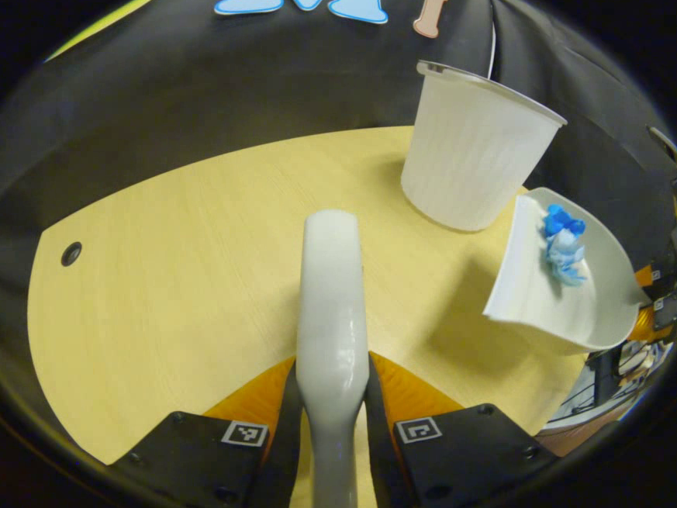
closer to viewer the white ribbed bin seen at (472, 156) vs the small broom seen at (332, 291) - the small broom
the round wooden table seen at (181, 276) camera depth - 10 in
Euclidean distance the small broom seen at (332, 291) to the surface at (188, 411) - 8 in
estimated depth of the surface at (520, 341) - 10 in
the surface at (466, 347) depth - 9 in
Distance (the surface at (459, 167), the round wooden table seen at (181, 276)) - 15 in
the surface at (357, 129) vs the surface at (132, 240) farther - the surface at (357, 129)
